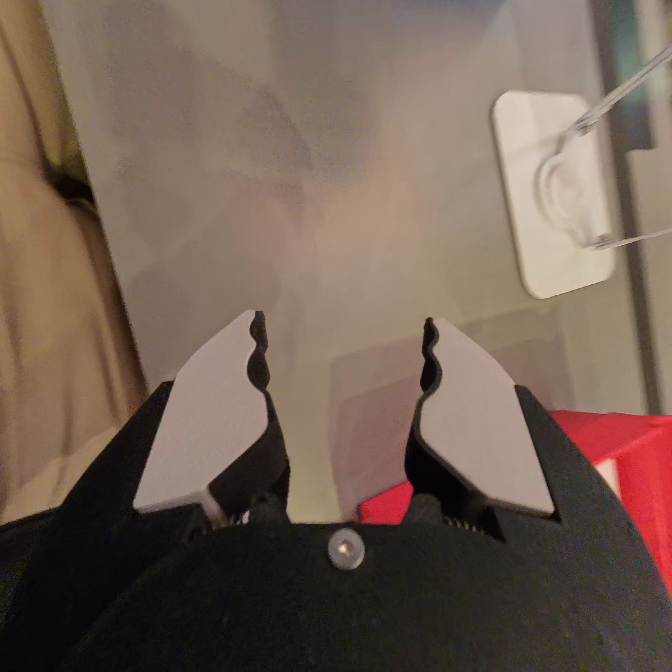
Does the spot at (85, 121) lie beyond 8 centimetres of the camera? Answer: Yes.
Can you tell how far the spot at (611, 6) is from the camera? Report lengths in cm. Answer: I'd say 40.4 centimetres.
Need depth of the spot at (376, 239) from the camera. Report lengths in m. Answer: About 0.274 metres from the camera.
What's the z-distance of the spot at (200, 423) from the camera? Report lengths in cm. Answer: It's roughly 7.6 centimetres from the lens.
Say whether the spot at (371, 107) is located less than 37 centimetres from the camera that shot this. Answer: Yes.
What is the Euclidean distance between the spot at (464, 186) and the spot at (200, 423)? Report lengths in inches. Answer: Just about 13.2 inches.
